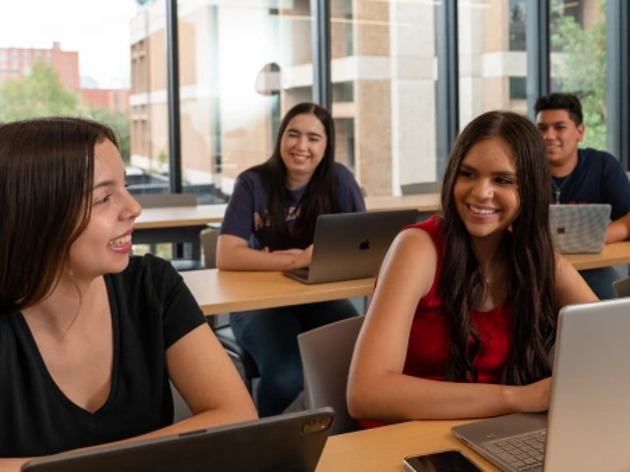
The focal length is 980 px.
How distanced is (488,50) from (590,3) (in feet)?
3.28

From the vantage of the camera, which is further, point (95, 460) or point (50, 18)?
point (50, 18)

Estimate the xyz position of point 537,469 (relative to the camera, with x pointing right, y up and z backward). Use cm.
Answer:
(30, -32, -130)

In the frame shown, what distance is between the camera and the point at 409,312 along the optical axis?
1748mm

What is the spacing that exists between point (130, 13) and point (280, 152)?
9.49 feet

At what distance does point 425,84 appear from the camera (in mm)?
6779

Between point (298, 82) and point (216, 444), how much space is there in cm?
556

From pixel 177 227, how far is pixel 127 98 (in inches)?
69.6

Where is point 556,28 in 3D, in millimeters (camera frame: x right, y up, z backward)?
(1793, 1553, -7110)

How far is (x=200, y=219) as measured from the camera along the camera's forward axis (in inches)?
183

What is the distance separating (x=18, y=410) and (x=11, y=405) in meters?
0.01

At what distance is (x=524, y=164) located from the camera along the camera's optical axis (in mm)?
1829

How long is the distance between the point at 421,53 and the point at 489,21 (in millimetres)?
633

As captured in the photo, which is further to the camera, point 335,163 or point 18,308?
point 335,163

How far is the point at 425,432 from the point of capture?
155 centimetres

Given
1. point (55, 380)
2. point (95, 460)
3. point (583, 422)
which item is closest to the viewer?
point (95, 460)

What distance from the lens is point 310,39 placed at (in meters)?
6.46

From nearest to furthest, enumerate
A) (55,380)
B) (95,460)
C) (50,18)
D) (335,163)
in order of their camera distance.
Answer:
(95,460)
(55,380)
(335,163)
(50,18)

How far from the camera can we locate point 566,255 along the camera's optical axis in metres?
3.36

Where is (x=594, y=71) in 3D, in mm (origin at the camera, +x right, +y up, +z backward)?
(2149, 1279, -7324)

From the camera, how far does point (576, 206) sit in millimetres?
3389

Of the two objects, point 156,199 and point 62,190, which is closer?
point 62,190

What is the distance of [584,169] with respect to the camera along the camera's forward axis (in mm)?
3883
